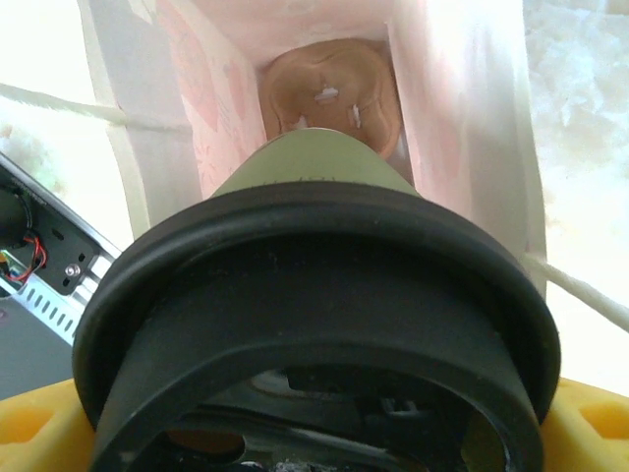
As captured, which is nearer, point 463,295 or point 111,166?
point 463,295

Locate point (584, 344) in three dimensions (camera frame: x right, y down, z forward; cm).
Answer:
(25.0, 9.7, 35.5)

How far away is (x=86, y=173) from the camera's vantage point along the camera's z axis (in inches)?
15.56

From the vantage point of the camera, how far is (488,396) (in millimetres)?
53

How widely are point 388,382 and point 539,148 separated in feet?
1.127

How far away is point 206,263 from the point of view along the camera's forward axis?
0.061m

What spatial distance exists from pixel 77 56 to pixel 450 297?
1.481 ft

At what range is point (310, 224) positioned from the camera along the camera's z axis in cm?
5.4

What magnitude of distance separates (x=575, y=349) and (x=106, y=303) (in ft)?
1.362

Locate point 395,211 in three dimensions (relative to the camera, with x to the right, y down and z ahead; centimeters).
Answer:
(1.1, -0.4, 5.4)

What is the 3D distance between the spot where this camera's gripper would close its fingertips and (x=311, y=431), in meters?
0.025

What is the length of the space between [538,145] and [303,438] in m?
0.352

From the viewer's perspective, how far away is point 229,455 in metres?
0.075

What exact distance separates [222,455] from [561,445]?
0.203 feet

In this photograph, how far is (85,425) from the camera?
72mm

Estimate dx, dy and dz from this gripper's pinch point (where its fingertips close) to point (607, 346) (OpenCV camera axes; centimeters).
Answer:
(26.9, 6.3, 25.9)

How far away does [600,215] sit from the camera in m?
0.336

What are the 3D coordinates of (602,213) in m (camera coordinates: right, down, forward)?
(0.253, -0.023, 0.336)

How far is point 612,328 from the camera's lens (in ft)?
1.146

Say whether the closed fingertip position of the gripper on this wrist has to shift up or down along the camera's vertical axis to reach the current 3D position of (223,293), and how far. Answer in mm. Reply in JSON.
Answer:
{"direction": "up", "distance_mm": 28}

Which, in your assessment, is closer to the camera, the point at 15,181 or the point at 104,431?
the point at 104,431

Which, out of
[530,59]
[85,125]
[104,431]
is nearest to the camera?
[104,431]

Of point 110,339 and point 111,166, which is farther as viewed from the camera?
point 111,166

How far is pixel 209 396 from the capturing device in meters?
0.052

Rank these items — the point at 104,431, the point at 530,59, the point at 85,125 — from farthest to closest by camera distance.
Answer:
the point at 85,125
the point at 530,59
the point at 104,431

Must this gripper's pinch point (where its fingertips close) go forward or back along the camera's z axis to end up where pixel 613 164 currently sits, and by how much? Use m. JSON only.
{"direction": "forward", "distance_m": 0.235}

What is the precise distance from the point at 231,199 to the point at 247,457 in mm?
51
